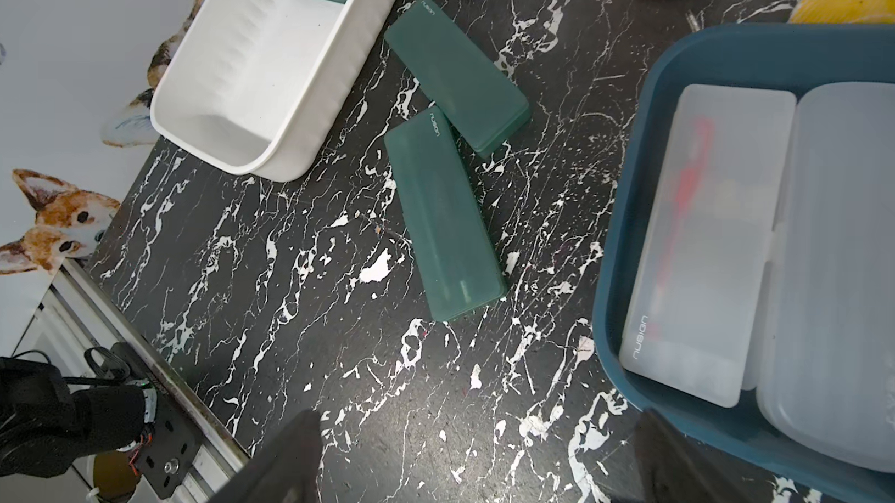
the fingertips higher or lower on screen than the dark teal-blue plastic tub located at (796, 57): lower
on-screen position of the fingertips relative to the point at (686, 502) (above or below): above
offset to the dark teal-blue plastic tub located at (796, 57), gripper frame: right: 21.0 cm / up: 6.8 cm / forward: 20.4 cm
